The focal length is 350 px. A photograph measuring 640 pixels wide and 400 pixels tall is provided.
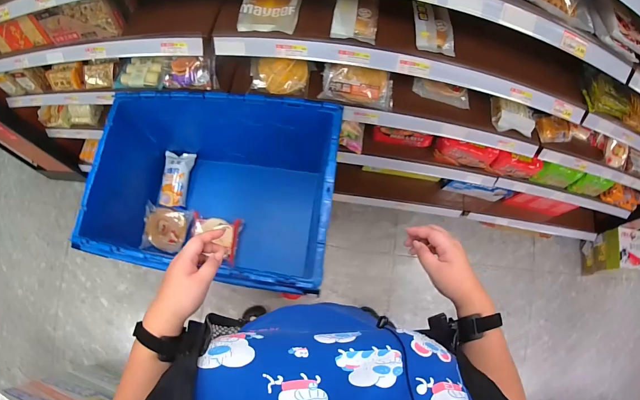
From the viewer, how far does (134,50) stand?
63.1cm

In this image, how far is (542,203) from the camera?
130.4 cm

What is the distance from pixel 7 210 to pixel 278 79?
5.686 feet

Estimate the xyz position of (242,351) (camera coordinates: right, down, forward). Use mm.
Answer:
(-67, 137, 285)

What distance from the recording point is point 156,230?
37.02 inches

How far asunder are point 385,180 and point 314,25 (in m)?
0.864

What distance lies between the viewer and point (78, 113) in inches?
39.07

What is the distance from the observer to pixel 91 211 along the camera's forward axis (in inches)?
27.56

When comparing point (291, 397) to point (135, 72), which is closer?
point (291, 397)

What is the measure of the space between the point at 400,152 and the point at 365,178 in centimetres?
30.2

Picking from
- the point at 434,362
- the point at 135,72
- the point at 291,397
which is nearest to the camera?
the point at 291,397

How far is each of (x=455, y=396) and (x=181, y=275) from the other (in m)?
0.358

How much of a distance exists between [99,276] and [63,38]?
1.165 metres

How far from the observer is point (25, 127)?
97.8cm

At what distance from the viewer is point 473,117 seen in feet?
2.766

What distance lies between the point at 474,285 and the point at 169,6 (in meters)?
0.825

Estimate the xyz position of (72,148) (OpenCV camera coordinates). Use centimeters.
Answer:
(-106.1, -24.1, 120.3)

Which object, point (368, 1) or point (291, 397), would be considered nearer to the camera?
point (291, 397)

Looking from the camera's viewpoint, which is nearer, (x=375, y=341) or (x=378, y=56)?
(x=375, y=341)

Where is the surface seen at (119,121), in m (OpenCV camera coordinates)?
(-0.500, -0.206, 0.750)

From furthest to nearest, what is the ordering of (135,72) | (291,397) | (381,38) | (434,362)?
(135,72), (381,38), (434,362), (291,397)

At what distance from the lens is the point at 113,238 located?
0.805 m

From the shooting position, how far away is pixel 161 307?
0.399m
